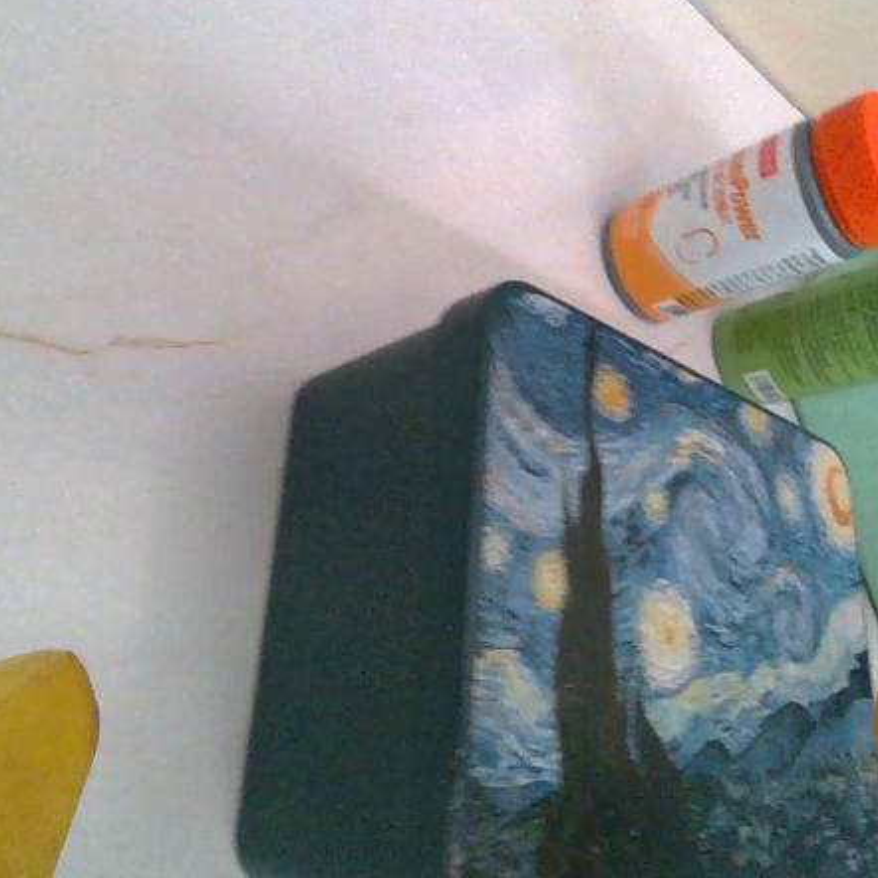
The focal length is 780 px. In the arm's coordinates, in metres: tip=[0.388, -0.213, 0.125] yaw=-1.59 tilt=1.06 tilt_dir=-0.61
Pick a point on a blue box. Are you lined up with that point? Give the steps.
Blue box: at (628, 600)
Going straight down, the gripper lands at: (133, 683)
Error right in the picture ≈ 0.055 m
Error up in the picture ≈ 0.015 m
Picture right, in the arm's axes = (cos(yaw), sin(yaw)) = (cos(-1.59), sin(-1.59)) = (-0.019, -1.000)
Picture up, in the arm's axes = (-sin(yaw), cos(yaw)) = (1.000, -0.019)
Move = error right × picture right + error up × picture up = 0.055 × (-0.019, -1.000) + 0.015 × (1.000, -0.019) = (0.014, -0.055) m
New position = tip + move = (0.388, -0.213) + (0.014, -0.055) = (0.402, -0.268) m
Length of the move = √(0.014² + (-0.055)²) = 0.057 m
Lined up (within 0.02 m)? 0.057 ≥ 0.02, so no
